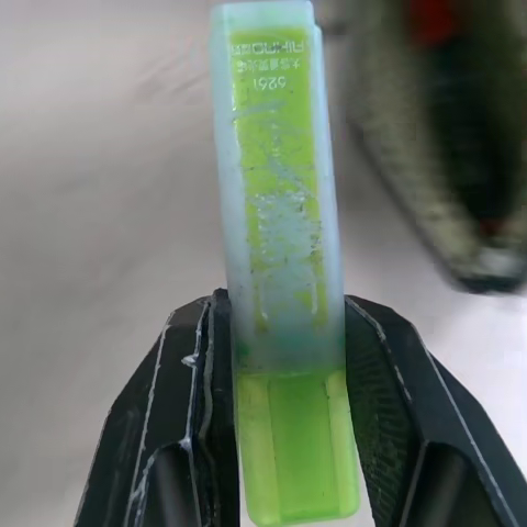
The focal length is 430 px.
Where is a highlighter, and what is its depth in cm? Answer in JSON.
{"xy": [277, 219], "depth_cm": 8.3}
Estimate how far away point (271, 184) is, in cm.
8.4
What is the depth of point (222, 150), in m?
0.086
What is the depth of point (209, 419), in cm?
6.1
